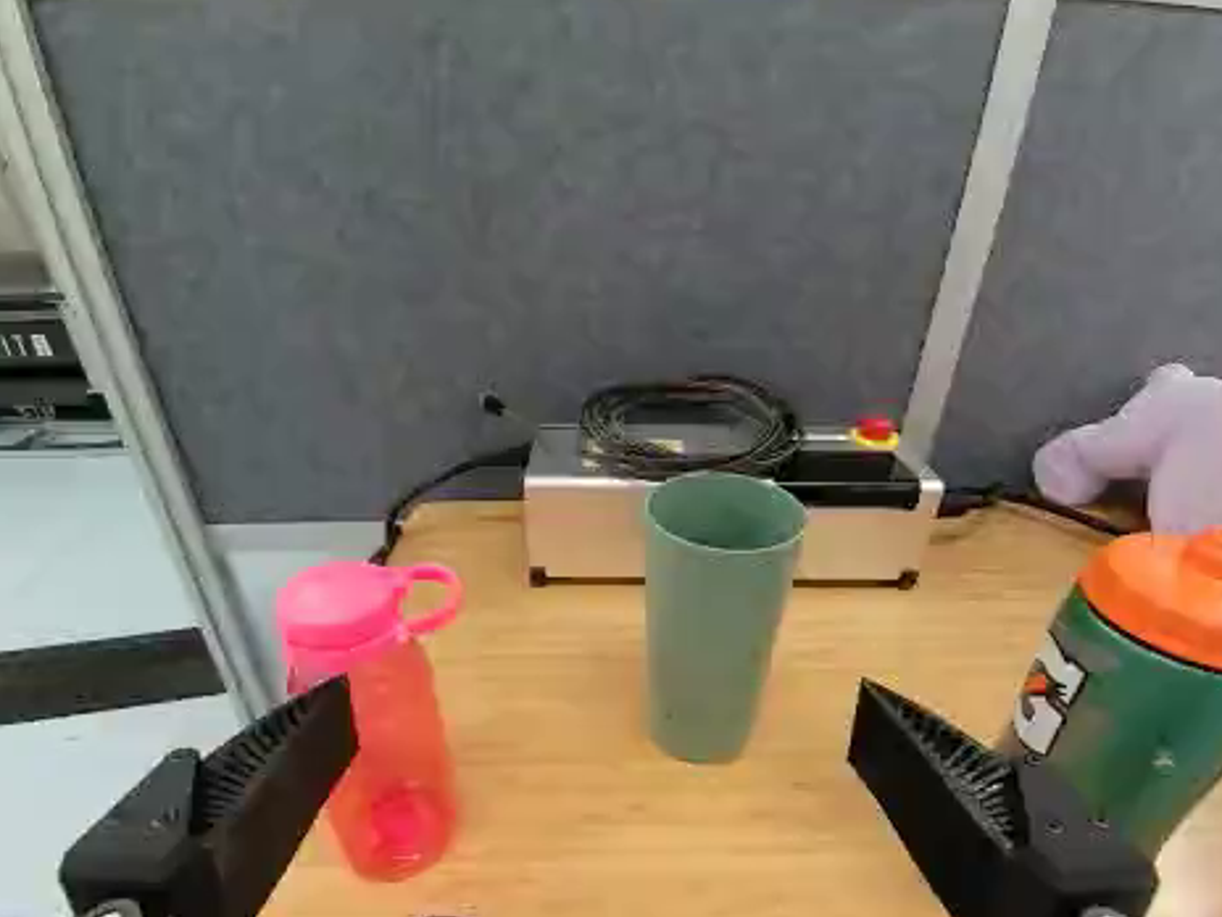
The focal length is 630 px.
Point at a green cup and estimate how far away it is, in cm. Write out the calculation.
Pixel: (725, 530)
Endpoints: (725, 475), (725, 760)
Size in the image = 760 − 475 = 285 px
Physical size ≈ 17.4 cm
Depth = focal length × physical size ÷ size in the image = 630 × 17.4 ÷ 285 = 38.5 cm
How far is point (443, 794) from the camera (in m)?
0.319
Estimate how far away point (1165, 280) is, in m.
0.628
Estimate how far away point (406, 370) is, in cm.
64.7
